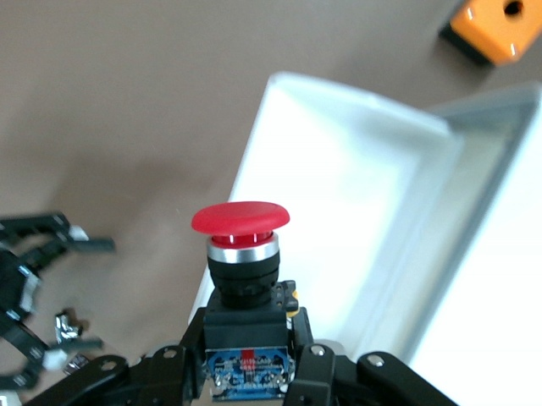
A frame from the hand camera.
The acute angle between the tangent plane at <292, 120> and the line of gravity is 65 deg.
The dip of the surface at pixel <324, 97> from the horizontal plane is 59 deg.
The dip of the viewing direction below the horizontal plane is 78 deg.
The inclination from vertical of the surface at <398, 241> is 17 deg.
